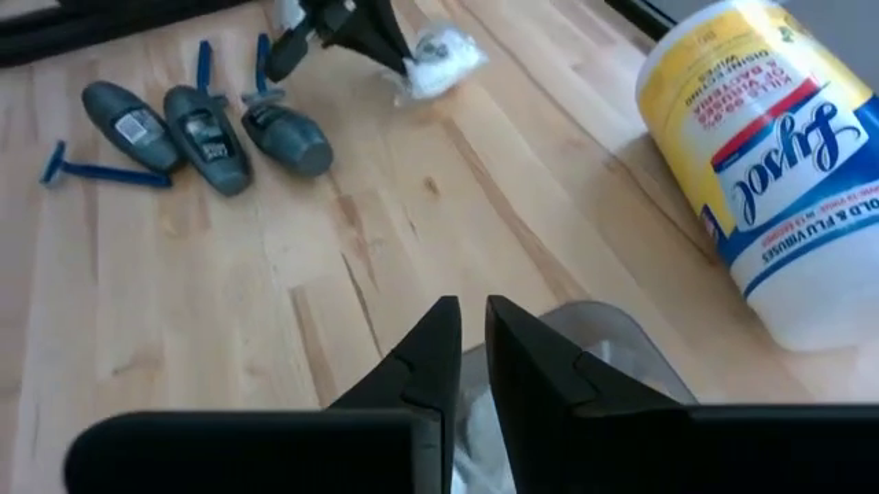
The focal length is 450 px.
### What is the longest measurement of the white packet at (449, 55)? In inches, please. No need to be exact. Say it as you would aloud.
three inches

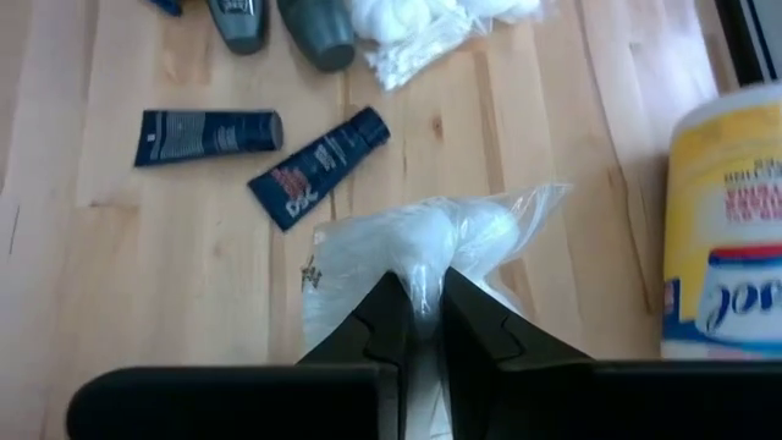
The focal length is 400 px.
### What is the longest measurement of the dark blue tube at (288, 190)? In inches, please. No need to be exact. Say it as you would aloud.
four inches

